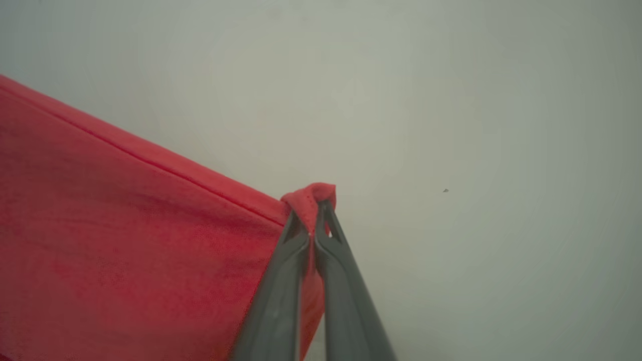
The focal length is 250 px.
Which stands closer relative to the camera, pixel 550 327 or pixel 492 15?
pixel 492 15

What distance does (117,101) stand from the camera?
0.309 metres

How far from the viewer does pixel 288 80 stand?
0.978 ft

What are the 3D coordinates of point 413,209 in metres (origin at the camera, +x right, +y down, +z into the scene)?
(0.129, 0.016, 0.347)

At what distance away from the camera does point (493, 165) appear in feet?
1.058

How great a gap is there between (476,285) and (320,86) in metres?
0.379

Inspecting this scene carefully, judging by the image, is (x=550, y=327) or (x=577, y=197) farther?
(x=550, y=327)

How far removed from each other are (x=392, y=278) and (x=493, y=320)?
201 mm

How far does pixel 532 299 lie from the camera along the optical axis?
1.279 feet

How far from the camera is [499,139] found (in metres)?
0.312

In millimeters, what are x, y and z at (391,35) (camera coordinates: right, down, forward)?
(80, -187, 279)

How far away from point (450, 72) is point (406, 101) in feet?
0.192

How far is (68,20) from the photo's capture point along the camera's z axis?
27.9 cm

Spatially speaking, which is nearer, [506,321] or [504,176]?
[504,176]

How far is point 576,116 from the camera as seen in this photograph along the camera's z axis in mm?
297

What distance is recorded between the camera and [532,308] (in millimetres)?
396

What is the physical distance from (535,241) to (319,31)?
417mm

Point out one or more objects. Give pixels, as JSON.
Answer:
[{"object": "red garment", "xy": [125, 241]}]
